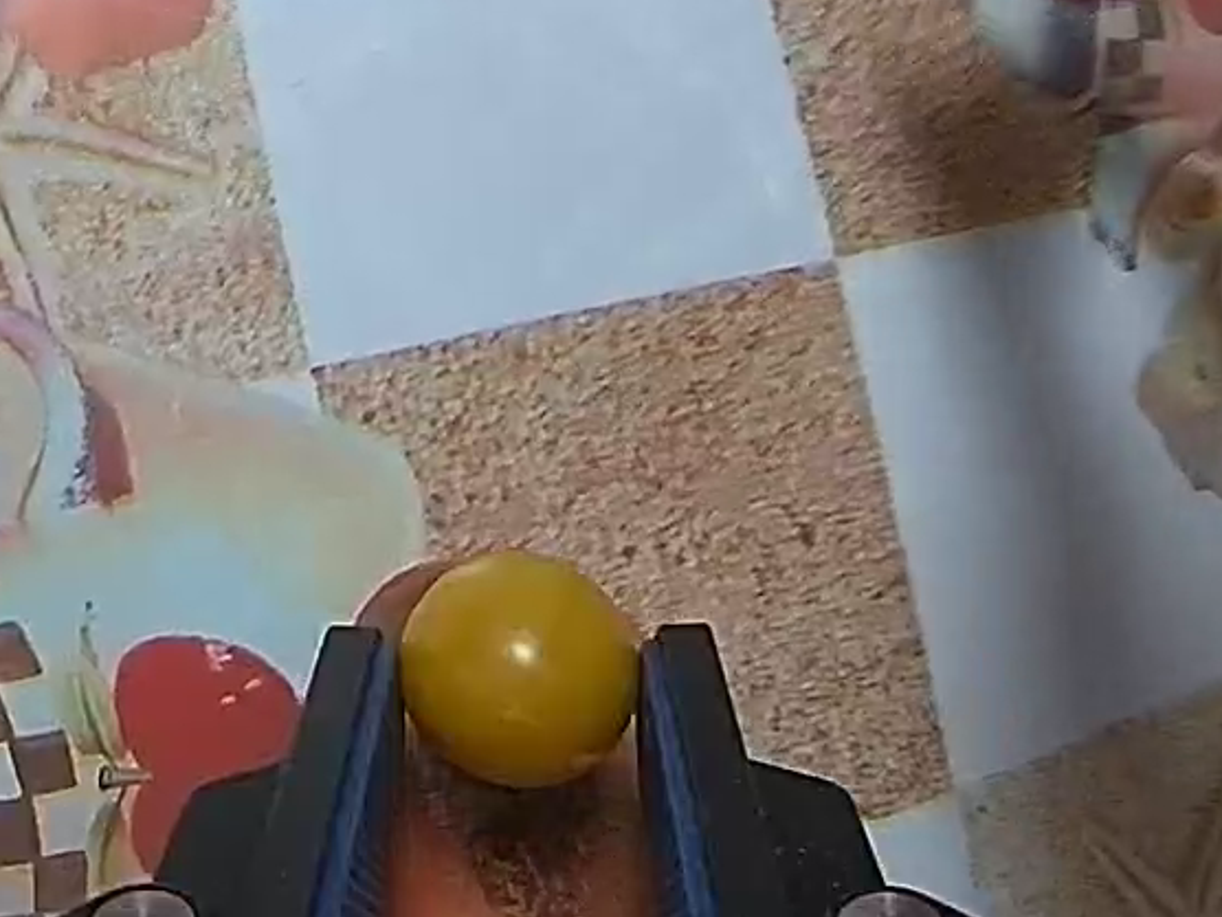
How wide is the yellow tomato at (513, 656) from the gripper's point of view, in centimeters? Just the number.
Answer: 2.2
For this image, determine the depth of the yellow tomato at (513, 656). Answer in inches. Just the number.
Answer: 4.5
